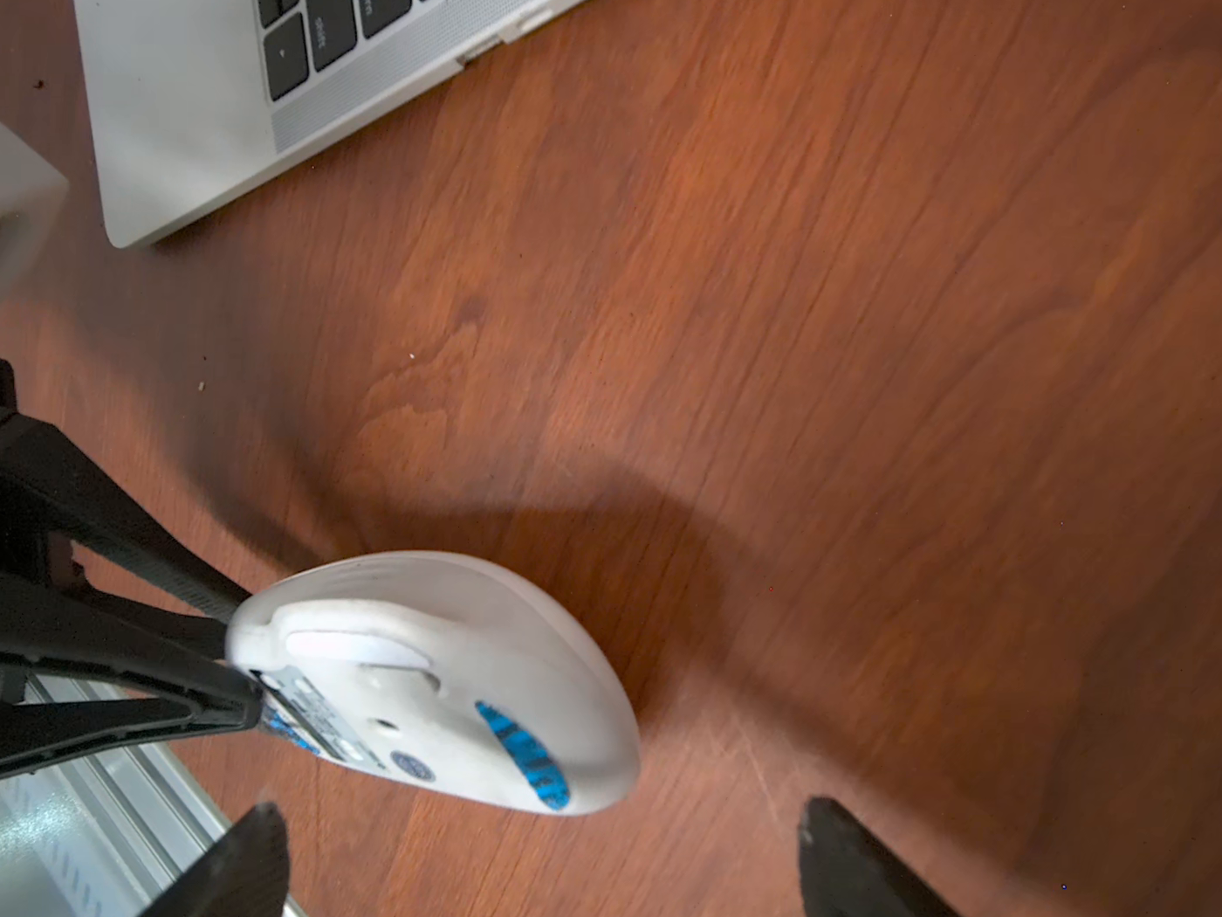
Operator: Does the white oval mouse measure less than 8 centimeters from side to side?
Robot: yes
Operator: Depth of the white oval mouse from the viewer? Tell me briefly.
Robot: About 11.5 centimeters.
